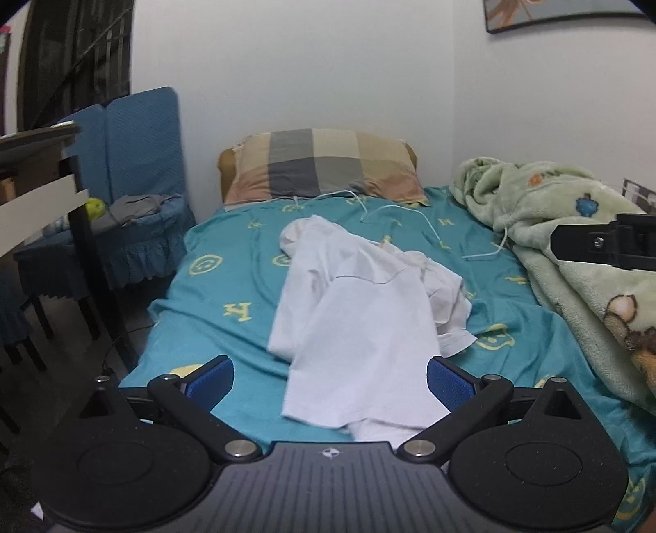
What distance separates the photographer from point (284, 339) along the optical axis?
34.1cm

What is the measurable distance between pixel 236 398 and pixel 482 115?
143.6 centimetres

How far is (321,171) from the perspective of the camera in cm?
104.7

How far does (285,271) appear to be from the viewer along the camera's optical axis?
0.552 m

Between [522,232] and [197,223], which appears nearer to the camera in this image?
[522,232]

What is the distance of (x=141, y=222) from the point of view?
86.9 centimetres

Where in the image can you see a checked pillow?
(320, 168)

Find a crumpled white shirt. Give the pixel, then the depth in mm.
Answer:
(361,311), 340 mm

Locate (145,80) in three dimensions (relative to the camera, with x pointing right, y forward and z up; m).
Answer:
(-0.857, 0.979, 0.948)

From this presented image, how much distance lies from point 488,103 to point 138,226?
1.481m

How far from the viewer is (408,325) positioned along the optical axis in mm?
328

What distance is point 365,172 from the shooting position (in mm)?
1069

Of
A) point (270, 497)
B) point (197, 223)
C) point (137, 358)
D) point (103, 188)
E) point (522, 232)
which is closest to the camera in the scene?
point (270, 497)

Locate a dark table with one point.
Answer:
(37, 164)

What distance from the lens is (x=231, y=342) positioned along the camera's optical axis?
38.4 cm

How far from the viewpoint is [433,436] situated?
0.064 metres

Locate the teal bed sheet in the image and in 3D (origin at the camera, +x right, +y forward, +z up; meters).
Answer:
(229, 287), at (-0.175, 0.510, -0.002)

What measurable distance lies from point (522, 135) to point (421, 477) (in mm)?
1279

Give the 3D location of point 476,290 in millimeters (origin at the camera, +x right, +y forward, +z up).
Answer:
(255, 493, -8)

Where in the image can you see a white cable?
[424, 216]

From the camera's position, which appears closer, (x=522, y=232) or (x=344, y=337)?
(x=344, y=337)

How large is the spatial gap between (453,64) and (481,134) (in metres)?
0.439
